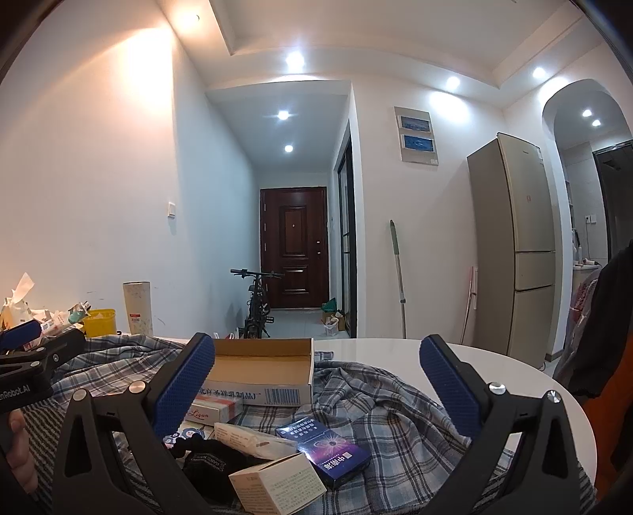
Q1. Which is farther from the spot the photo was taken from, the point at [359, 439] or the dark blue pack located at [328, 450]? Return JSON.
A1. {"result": "point at [359, 439]"}

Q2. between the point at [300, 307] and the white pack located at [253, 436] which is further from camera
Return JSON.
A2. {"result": "point at [300, 307]"}

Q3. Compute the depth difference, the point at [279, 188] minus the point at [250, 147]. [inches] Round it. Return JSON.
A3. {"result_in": 51}

